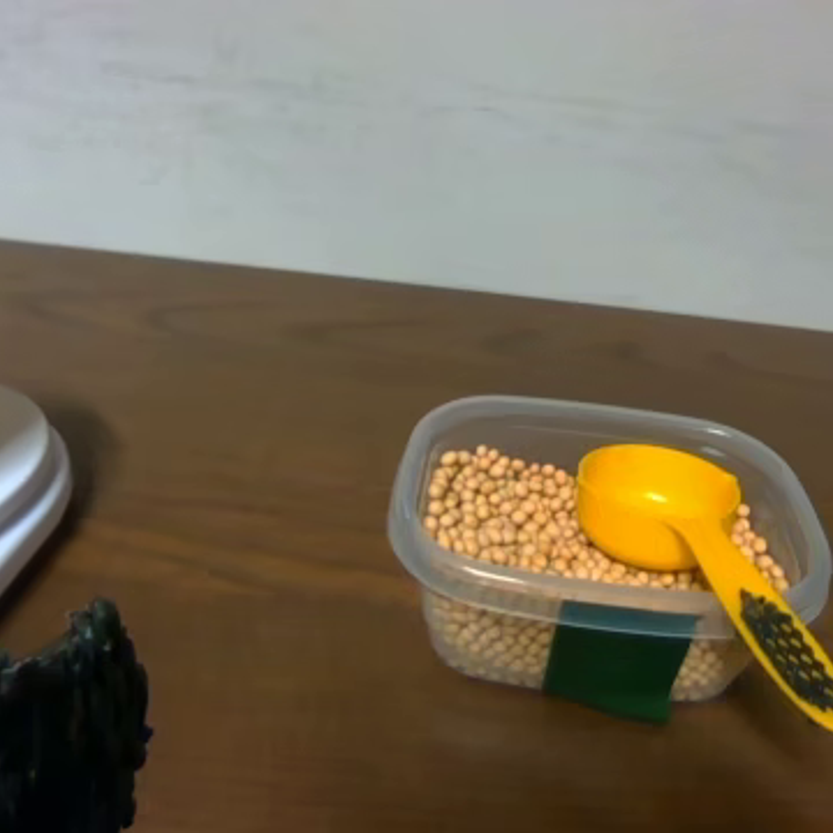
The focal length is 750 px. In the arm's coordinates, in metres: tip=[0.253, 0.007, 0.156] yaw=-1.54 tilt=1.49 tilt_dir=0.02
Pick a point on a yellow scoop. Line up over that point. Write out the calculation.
Yellow scoop: pixel (655, 496)
Spot straight below the gripper: below the image
Offset right in the image ≈ 0.075 m
Offset up in the image ≈ 0.191 m
Image right, in the arm's axes = (cos(yaw), sin(yaw)) = (cos(-1.54), sin(-1.54)) = (0.031, -1.000)
Image up, in the arm's axes = (-sin(yaw), cos(yaw)) = (1.000, 0.031)
Move = offset right * image right + offset up * image up = 0.075 * (0.031, -1.000) + 0.191 * (1.000, 0.031) = (0.193, -0.069) m
New position = tip + move = (0.253, 0.007) + (0.193, -0.069) = (0.446, -0.062) m
Length of the move = sqrt(0.193^2 + (-0.069)^2) = 0.205 m
Lined up before the move (within 0.02 m)? 0.205 >= 0.02, so no
